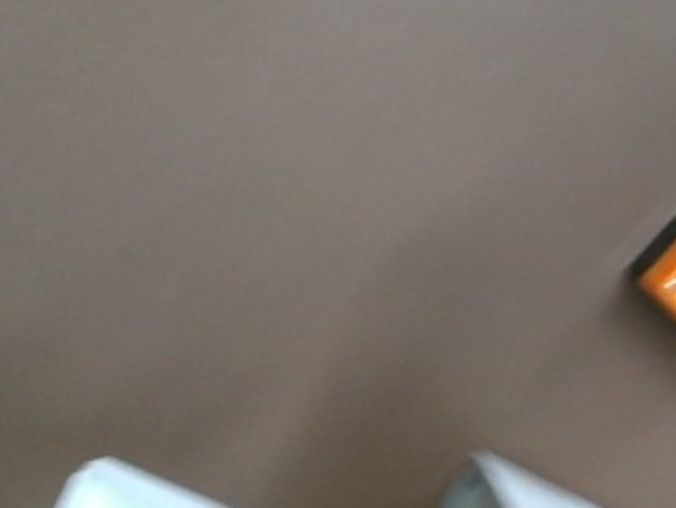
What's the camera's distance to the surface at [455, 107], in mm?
512
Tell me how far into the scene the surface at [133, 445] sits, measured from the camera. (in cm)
53.6
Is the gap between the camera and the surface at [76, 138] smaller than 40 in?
Yes.
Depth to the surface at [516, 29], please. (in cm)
50.7
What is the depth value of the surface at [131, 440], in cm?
53.6
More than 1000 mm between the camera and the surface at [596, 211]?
No.
